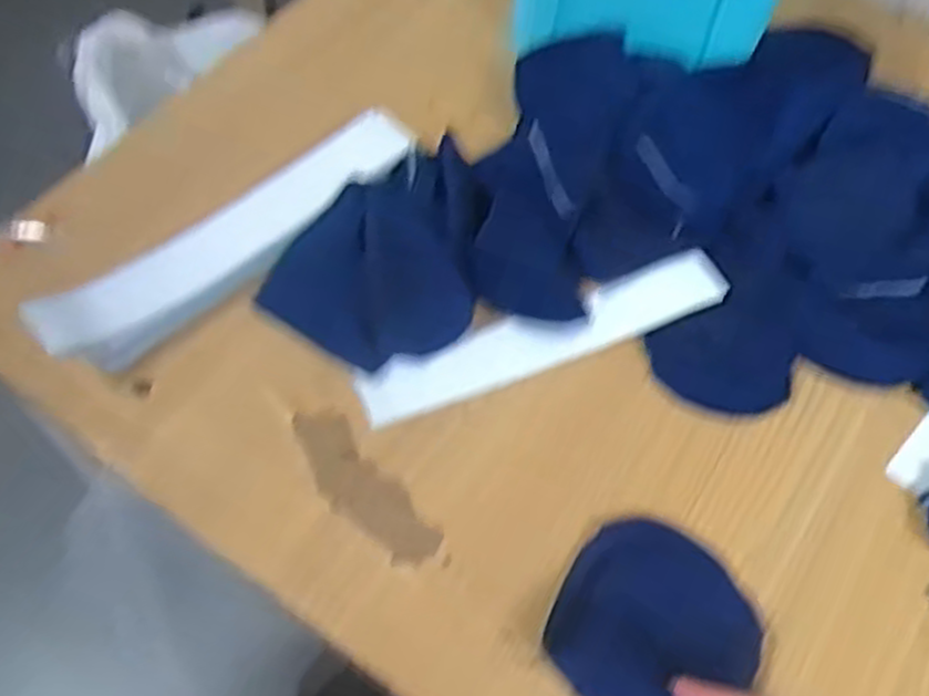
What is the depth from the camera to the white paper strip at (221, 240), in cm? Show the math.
Opposite edges: (42, 349), (414, 141)
Real size across the line of sight ≈ 23.7 cm
Size in the image = sqrt((414 - 42)^2 + (349 - 141)^2) = 426 px
Focal length ≈ 870 px
Depth = focal length * real size / size in the image = 870 * 23.7 / 426 = 48.4 cm
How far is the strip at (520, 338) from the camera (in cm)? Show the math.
Opposite edges: (361, 406), (720, 272)
Real size across the line of sight ≈ 21.3 cm
Size in the image = sqrt((720 - 361)^2 + (406 - 272)^2) = 383 px
Depth = focal length * real size / size in the image = 870 * 21.3 / 383 = 48.4 cm
